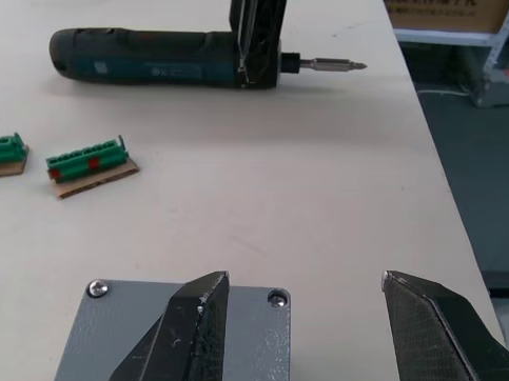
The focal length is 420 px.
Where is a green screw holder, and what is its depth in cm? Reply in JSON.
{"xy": [73, 165], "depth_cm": 24.9}
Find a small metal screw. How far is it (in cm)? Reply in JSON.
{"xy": [96, 289], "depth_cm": 15.1}
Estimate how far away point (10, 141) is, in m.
0.252
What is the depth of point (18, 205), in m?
0.247
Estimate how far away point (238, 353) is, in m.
0.139
